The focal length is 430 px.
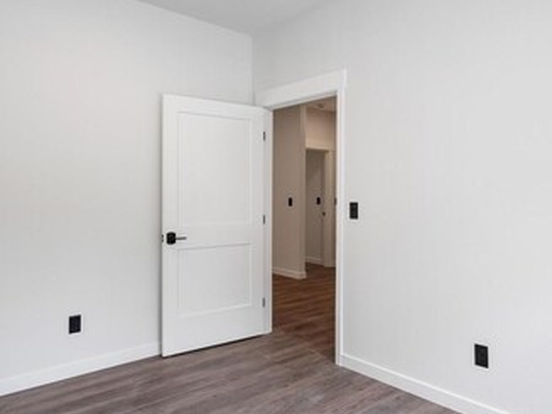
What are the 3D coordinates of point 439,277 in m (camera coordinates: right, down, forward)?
(0.97, 0.41, 2.51)

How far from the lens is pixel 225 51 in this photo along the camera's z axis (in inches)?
146

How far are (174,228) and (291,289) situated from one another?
263 cm

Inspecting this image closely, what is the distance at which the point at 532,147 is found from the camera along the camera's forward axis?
6.89 feet

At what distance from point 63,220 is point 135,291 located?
0.73m

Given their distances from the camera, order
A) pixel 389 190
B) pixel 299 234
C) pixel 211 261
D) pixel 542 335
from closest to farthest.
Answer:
1. pixel 542 335
2. pixel 389 190
3. pixel 211 261
4. pixel 299 234

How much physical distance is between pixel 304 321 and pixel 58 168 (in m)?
2.50

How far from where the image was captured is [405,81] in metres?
2.66

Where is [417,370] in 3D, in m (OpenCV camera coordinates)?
(0.88, 1.00, 2.65)

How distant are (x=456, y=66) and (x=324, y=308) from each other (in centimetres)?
295

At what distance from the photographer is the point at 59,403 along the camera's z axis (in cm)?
264

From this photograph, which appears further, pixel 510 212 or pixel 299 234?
pixel 299 234

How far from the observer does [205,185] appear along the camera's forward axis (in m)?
3.44

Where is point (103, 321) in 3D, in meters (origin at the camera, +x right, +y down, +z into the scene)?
(-1.18, 0.79, 3.11)

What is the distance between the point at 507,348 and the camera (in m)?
2.22

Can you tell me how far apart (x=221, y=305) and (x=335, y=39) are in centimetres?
222

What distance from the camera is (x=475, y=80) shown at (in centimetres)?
232

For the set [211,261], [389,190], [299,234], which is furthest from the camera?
[299,234]

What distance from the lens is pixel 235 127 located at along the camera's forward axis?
3.57m

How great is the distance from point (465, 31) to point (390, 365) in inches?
81.9

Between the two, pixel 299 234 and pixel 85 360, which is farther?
pixel 299 234

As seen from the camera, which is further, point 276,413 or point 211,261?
point 211,261

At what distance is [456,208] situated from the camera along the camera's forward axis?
2414 millimetres
